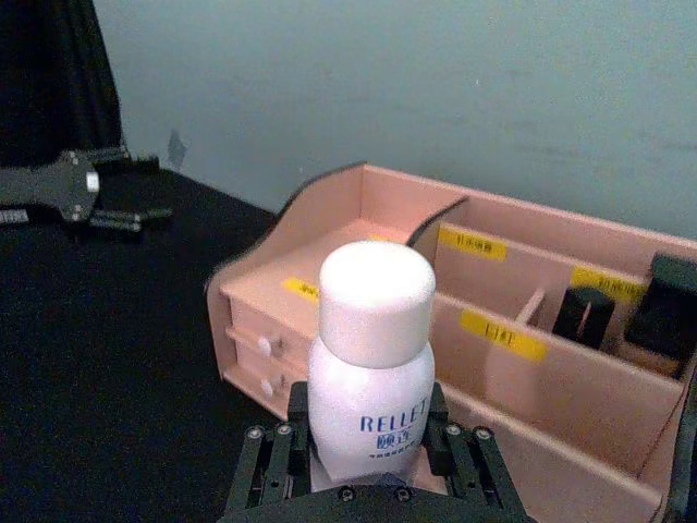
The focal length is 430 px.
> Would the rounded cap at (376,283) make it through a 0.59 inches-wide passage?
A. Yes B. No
B
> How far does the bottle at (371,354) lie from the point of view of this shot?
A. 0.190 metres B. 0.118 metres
B
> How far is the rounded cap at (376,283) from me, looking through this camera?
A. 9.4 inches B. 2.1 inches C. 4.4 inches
C
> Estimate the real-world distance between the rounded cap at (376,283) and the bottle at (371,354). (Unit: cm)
2.0 centimetres
